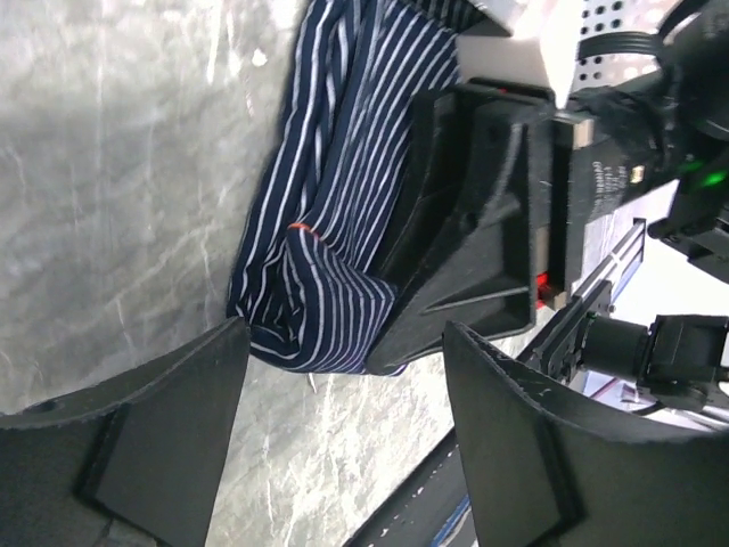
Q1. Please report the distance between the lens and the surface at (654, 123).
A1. Around 19.4 cm.

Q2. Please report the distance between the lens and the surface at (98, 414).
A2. Around 6.9 cm.

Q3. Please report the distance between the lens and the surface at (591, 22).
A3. Around 33.2 cm.

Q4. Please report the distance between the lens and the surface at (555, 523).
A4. Around 6.8 cm.

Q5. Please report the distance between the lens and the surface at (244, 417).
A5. Around 18.9 cm.

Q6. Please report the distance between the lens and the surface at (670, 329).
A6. Around 43.1 cm.

